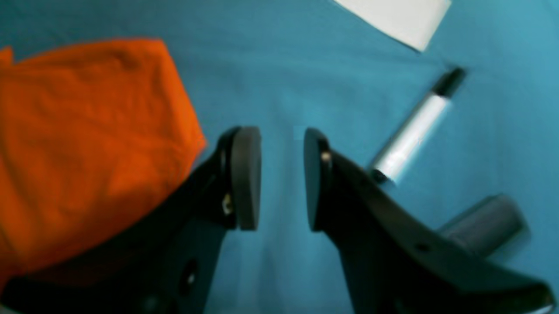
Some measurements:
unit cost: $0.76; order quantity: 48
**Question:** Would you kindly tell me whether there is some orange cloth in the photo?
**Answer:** Yes, there is orange cloth on the left side of the photo.

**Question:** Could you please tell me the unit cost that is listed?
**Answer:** The unit cost listed is $0.76.

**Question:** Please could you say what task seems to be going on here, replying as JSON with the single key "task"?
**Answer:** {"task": "moving an open gripper over a blue surface with several objects on it, possibly to pick one up"}

**Question:** distance camera the surface at (556,207)
In inches, please.
**Answer:** Looks like 9.2 inches.

**Question:** The surface at (377,32) is how far from the marker at (410,130), in inches?
**Answer:** Close to 4.3 inches.

**Question:** In this picture, how far from the camera is the marker at (410,130), in inches?
**Answer:** Estimated at 9.0 inches.

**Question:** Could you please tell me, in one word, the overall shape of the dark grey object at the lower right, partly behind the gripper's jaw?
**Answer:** Cylindrical

